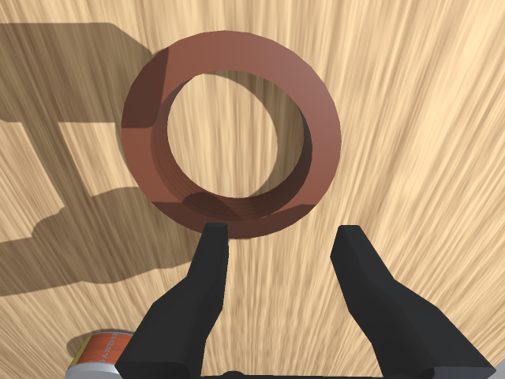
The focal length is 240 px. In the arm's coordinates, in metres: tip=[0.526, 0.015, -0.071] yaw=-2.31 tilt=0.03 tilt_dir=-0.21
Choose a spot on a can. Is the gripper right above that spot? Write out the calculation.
Can: pixel (99, 355)
Spot straight below the gripper: (277, 211)
Offset right in the image ≈ -0.150 m
Offset up in the image ≈ -0.165 m
Image right, in the arm's axes = (cos(yaw), sin(yaw)) = (cos(-2.31), sin(-2.31)) = (-0.674, -0.739)
Image up, in the arm's axes = (-sin(yaw), cos(yaw)) = (0.739, -0.674)
Move = offset right × image right + offset up × image up = -0.150 × (-0.674, -0.739) + (-0.165) × (0.739, -0.674) = (-0.021, 0.222) m
Target = tip + move = (0.526, 0.015) + (-0.021, 0.222) = (0.505, 0.237) m
Length of the move = √((-0.021)² + 0.222²) = 0.223 m
Lined up (within 0.02 m)? 0.223 ≥ 0.02, so no
